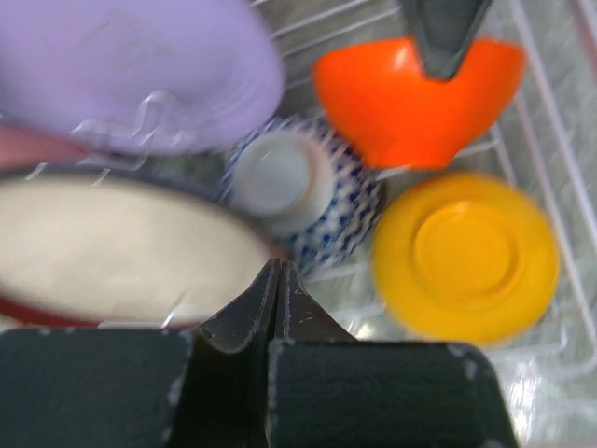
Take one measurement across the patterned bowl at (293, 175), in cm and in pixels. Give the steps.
True size ~ 11.0 cm
Opposite edges: (248, 136), (362, 241)
Size in pixels = sqrt((362 - 248)**2 + (241 - 136)**2) = 155 px
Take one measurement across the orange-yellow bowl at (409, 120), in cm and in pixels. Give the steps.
True size ~ 9.3 cm
Opposite edges: (321, 103), (507, 103)
Size in pixels = 507 - 321 = 186 px
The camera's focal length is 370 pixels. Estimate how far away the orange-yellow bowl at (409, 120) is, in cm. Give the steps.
Distance = focal length * true size / size in pixels = 370 * 9.3 / 186 = 18.5 cm
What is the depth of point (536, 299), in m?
0.174
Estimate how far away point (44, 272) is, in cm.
19.6
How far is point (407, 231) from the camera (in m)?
0.210
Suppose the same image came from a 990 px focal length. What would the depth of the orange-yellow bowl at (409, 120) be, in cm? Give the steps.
Distance = focal length * true size / size in pixels = 990 * 9.3 / 186 = 49.5 cm
